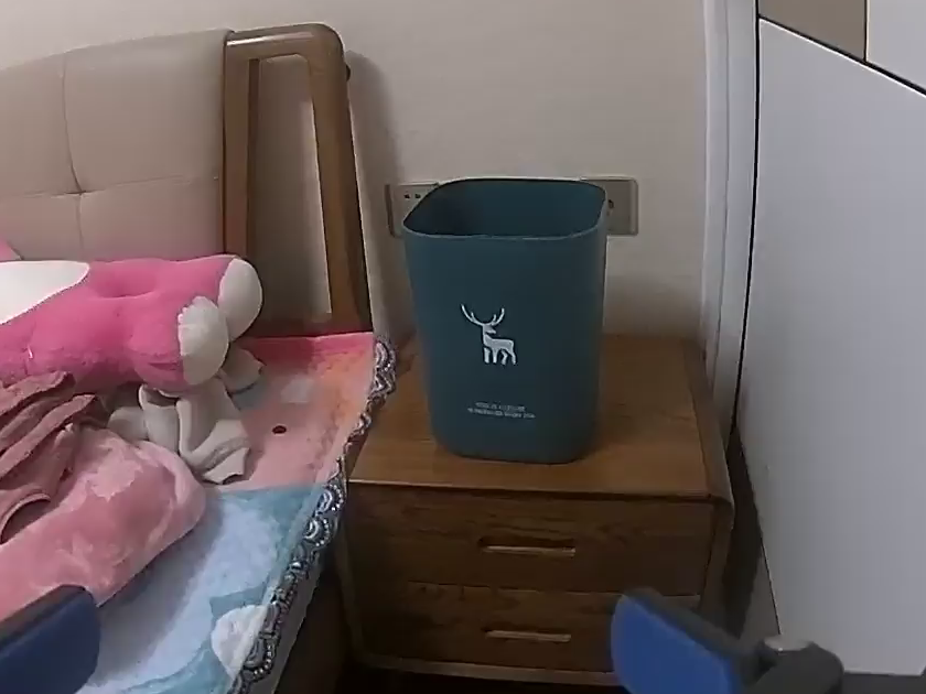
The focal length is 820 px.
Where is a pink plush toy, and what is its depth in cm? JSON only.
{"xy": [129, 321], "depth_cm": 91.6}
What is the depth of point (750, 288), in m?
1.048
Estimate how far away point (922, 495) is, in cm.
46.6
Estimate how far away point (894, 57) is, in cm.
46.4
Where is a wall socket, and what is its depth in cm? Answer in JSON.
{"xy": [625, 191], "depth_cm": 107.9}
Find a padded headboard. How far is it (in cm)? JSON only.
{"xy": [110, 151], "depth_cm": 108.0}
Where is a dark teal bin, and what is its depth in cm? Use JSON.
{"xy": [502, 256], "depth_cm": 79.8}
